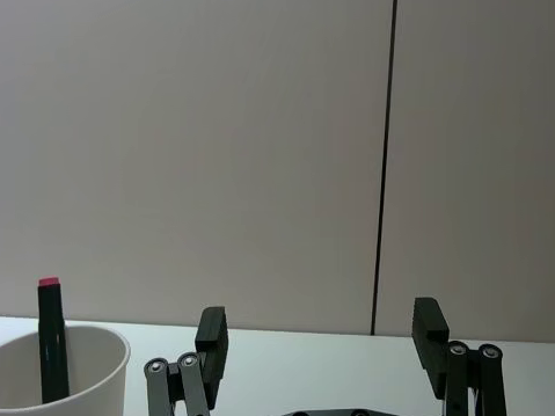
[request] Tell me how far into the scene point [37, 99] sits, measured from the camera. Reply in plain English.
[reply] About 493 millimeters.
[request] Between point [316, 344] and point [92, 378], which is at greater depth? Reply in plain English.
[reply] The farther one is point [316, 344].
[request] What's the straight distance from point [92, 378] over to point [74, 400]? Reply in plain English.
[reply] Somewhere around 78 millimeters.
